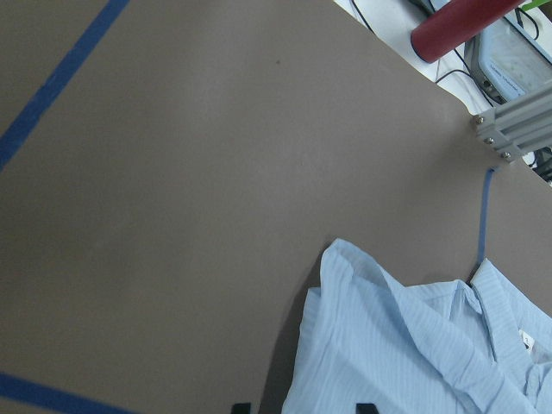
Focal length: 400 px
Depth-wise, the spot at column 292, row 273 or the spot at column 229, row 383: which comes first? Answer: the spot at column 229, row 383
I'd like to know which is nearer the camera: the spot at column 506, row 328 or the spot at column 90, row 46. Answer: the spot at column 90, row 46
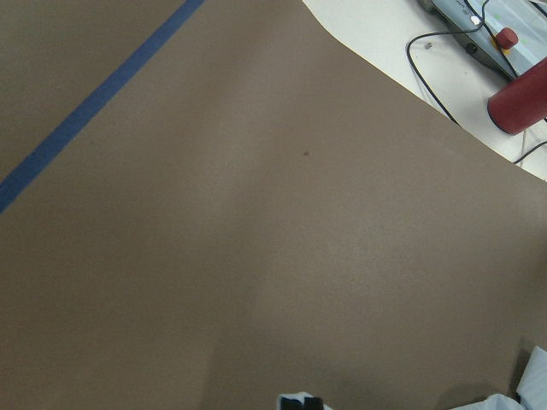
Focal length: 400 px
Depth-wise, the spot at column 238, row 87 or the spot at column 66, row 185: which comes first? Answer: the spot at column 66, row 185
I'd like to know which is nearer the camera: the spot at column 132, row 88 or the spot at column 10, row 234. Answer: the spot at column 10, row 234
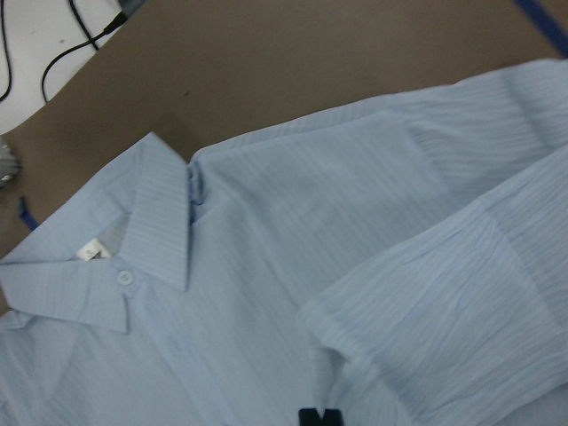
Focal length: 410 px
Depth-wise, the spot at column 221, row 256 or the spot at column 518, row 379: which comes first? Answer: the spot at column 518, row 379
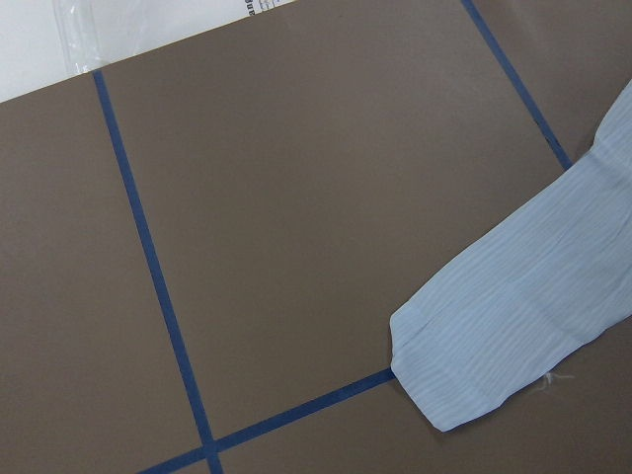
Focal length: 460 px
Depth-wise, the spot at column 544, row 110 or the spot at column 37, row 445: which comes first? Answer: the spot at column 37, row 445
